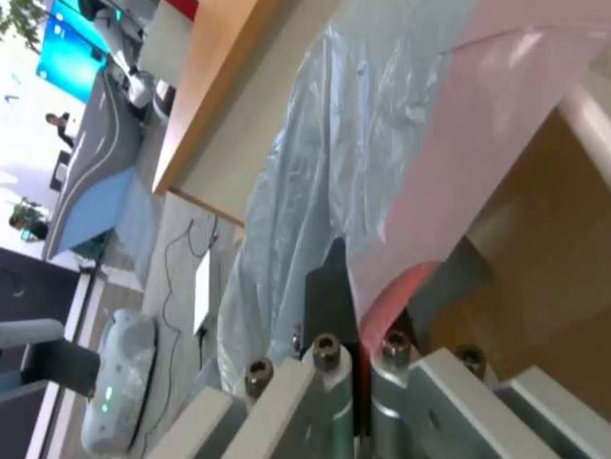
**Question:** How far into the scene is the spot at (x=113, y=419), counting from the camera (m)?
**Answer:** 1.68 m

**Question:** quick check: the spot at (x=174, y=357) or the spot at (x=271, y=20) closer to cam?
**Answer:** The spot at (x=271, y=20)

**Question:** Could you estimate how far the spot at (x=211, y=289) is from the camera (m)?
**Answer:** 1.41 m

